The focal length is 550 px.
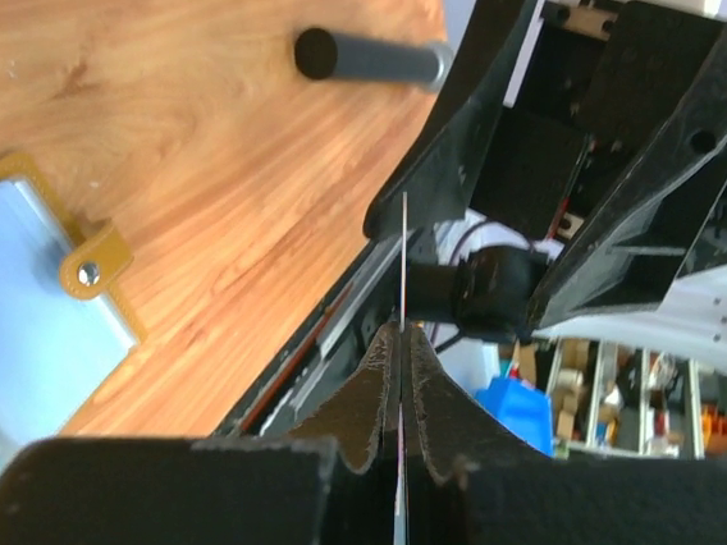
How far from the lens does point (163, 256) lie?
297 millimetres

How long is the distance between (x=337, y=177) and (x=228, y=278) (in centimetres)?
14.9

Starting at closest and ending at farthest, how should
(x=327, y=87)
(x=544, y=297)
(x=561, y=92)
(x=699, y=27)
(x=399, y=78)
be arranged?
(x=544, y=297), (x=699, y=27), (x=561, y=92), (x=327, y=87), (x=399, y=78)

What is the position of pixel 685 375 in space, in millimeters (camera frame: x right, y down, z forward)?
(2718, 871, 4451)

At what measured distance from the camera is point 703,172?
0.596 ft

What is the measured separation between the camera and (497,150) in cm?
23.6

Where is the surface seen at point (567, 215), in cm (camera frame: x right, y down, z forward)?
(8.7, -2.4, 22.9)

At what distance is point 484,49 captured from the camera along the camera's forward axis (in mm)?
206

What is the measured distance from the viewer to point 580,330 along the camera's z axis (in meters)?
0.501

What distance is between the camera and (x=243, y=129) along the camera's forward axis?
348 mm

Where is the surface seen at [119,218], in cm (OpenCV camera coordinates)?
(-11.5, -2.6, 27.2)

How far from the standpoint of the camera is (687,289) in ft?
1.490

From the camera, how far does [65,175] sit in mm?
247

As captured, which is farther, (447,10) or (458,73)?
(447,10)

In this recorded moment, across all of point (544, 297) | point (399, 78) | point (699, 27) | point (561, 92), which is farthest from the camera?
point (399, 78)

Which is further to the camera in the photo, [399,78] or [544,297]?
[399,78]

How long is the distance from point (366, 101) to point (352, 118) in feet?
0.103

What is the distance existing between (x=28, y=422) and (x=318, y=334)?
237mm

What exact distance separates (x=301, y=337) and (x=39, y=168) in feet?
0.737

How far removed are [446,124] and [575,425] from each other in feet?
15.133

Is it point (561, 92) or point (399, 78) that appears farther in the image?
point (399, 78)

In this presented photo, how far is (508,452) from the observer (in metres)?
0.068
